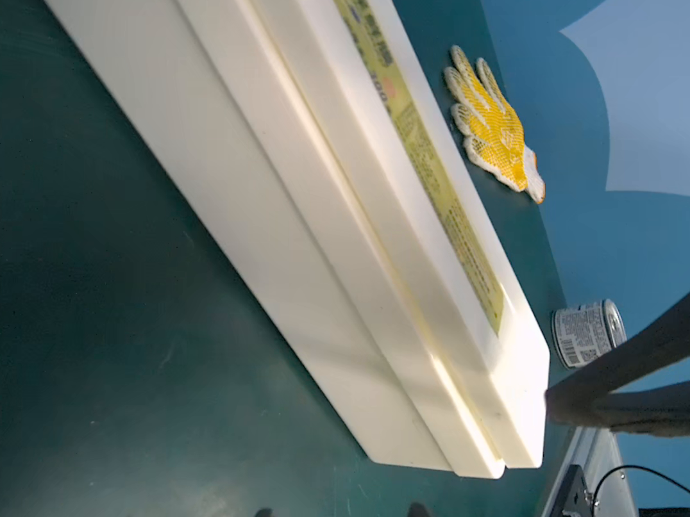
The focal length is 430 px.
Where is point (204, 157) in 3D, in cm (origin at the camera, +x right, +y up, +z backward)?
(-5.4, 3.6, -16.6)

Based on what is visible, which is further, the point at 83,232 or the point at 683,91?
the point at 683,91

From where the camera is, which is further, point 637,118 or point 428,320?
point 637,118

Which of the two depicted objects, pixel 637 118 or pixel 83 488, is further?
pixel 637 118

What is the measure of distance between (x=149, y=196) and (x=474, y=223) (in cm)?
13.6

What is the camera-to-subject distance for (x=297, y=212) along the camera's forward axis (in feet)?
0.522

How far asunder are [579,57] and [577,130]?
3.44 inches

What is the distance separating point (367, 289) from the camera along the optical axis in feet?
0.533

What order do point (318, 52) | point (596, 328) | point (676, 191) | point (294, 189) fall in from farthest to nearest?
point (676, 191)
point (596, 328)
point (294, 189)
point (318, 52)

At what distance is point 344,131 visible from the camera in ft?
0.442

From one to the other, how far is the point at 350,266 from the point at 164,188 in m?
0.087

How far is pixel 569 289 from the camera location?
61.8 centimetres

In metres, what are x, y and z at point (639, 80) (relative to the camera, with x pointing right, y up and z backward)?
(0.369, 0.210, -0.541)

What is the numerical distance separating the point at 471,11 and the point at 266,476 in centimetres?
55.3

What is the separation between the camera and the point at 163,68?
150 mm

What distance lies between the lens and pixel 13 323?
0.136m

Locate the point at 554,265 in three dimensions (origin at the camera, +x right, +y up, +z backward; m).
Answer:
(0.278, -0.009, -0.573)

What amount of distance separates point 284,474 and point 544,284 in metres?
0.432

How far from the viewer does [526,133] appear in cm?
61.4

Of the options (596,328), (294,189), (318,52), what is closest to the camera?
(318,52)

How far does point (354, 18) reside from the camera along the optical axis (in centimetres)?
14.1

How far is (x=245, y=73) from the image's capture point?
0.446ft
